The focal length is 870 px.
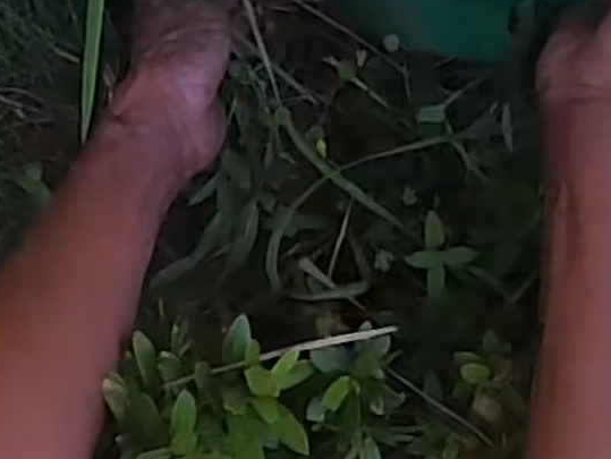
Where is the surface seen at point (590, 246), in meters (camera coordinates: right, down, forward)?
(0.099, 0.006, 0.304)

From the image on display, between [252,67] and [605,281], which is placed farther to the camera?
[252,67]

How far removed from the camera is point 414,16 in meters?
0.425

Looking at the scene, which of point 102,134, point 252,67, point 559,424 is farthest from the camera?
point 252,67

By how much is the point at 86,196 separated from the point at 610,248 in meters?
0.187

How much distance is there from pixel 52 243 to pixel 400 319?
0.486 feet

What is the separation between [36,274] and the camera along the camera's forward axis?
287 mm

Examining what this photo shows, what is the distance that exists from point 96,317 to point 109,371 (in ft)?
0.062

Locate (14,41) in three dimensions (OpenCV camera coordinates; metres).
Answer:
(-0.131, -0.085, 0.388)

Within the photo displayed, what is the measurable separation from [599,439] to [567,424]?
0.011 m

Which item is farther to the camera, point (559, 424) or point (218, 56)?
point (218, 56)

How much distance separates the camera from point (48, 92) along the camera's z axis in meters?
0.404

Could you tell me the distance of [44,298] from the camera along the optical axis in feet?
0.929

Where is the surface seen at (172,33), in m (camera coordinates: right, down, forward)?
(-0.055, -0.082, 0.360)

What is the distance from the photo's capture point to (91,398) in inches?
10.83

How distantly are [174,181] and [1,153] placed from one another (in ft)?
0.325

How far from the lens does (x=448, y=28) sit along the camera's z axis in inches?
16.36

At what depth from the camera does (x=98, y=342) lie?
0.289m

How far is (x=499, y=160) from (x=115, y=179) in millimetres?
176

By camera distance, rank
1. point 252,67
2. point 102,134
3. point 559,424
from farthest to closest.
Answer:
point 252,67 > point 102,134 > point 559,424

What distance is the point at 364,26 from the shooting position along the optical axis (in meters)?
0.439

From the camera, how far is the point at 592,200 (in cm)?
30.8

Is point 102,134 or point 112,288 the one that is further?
point 102,134
